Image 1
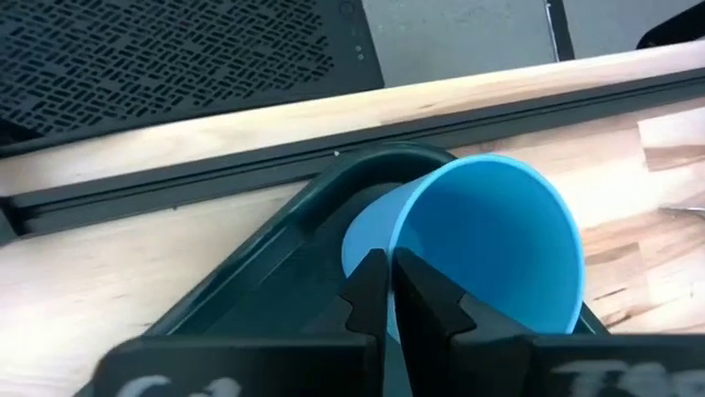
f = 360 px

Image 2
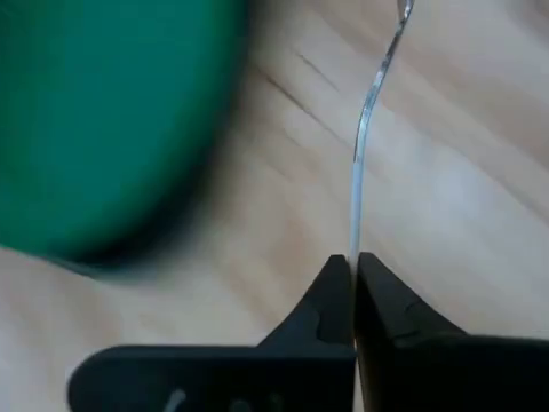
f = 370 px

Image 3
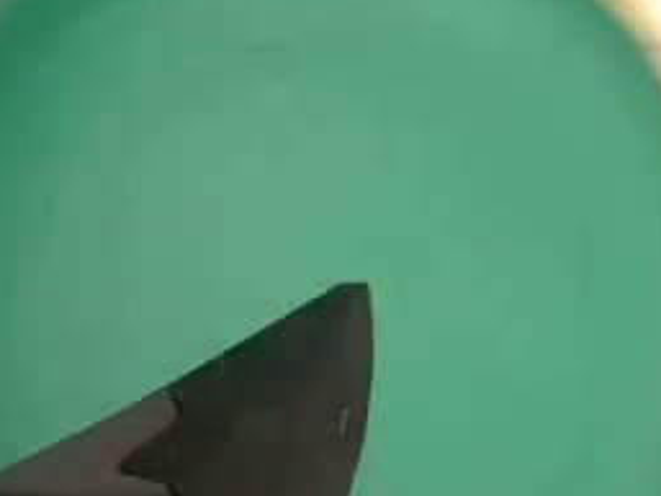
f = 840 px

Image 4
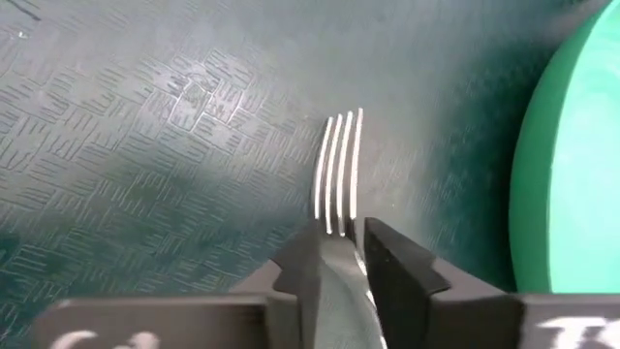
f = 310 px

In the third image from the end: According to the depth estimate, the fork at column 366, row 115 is 20.5 centimeters from the camera.
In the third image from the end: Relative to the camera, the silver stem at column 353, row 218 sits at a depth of 19.7 centimeters.
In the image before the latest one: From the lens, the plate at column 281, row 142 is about 23.6 centimeters away.
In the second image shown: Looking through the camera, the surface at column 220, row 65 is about 22.4 centimeters away.
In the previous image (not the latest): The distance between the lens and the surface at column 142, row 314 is 22.1 centimeters.
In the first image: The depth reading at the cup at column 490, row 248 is 16.0 centimeters.
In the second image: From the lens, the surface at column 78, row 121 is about 28.1 centimeters away.
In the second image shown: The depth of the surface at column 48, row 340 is 26.7 centimeters.
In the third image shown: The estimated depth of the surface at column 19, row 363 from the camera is 20.1 centimeters.
